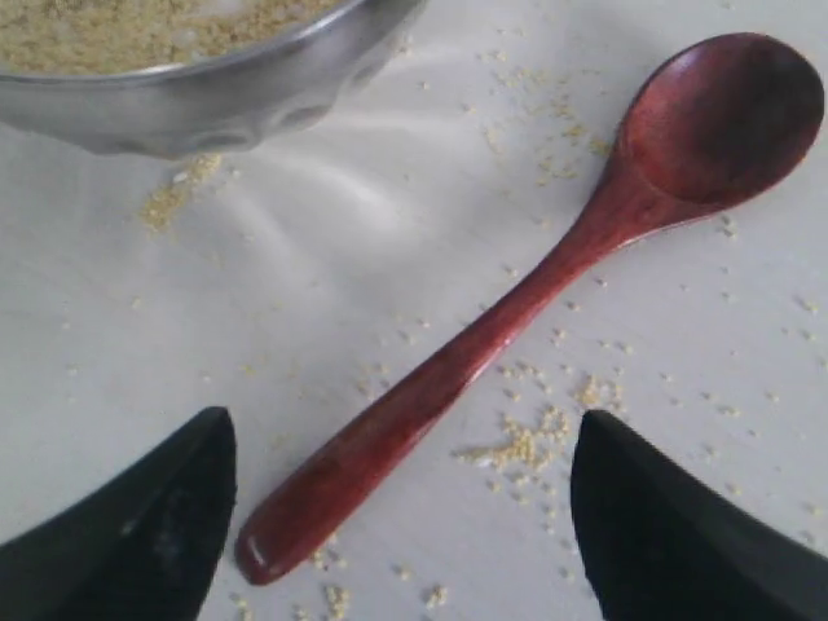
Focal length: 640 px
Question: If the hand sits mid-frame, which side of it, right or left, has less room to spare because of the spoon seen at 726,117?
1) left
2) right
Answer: 2)

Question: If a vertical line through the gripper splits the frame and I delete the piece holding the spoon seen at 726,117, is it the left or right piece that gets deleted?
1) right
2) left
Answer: 1)

